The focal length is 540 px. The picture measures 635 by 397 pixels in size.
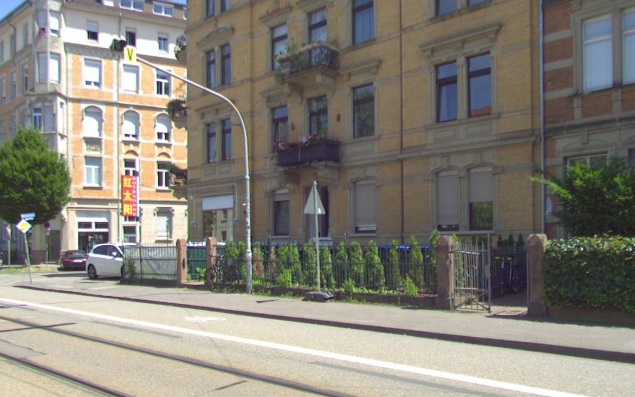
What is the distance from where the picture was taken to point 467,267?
37.6ft

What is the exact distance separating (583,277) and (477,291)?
3.86m

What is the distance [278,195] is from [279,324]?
504 inches

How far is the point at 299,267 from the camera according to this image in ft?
47.6

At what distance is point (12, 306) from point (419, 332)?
12.9 m

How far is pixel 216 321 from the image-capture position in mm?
12587

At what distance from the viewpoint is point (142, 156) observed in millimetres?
44351

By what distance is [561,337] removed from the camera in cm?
894

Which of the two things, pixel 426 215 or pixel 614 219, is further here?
pixel 426 215

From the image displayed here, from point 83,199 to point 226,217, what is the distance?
21.2 meters

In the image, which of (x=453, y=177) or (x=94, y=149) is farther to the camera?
(x=94, y=149)

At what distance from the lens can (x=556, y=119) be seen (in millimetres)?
16217

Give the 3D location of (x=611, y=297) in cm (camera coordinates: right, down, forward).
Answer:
(515, 169, 939)

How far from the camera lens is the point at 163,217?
44.6 m

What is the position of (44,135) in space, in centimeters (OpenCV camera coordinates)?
(-2059, -459, 4108)

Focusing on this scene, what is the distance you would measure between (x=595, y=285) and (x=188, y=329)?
7.71 m

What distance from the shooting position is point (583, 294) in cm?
968

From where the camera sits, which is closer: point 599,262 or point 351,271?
point 599,262

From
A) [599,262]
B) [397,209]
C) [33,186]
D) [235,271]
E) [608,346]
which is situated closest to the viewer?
[608,346]

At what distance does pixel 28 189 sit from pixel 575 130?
31935mm

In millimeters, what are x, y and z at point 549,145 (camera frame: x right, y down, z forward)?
(6922, -1530, 16311)

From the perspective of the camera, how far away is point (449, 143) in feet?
60.3

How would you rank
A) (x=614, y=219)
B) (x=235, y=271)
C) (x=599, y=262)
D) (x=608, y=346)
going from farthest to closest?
(x=235, y=271) → (x=614, y=219) → (x=599, y=262) → (x=608, y=346)
